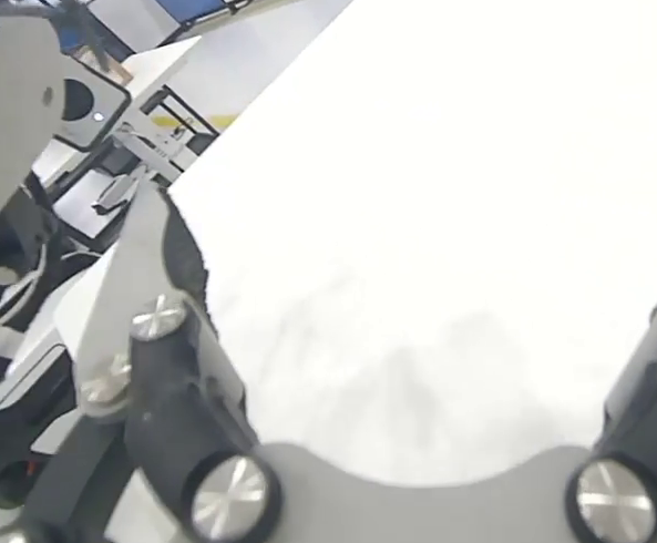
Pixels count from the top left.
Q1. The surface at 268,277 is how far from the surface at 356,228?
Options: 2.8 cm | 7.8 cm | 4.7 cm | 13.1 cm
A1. 7.8 cm

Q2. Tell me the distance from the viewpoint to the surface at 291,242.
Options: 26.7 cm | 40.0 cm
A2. 40.0 cm

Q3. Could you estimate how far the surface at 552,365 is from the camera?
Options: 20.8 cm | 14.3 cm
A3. 20.8 cm

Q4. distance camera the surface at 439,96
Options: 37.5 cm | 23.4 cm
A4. 37.5 cm

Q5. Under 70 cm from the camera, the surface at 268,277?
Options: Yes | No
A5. Yes

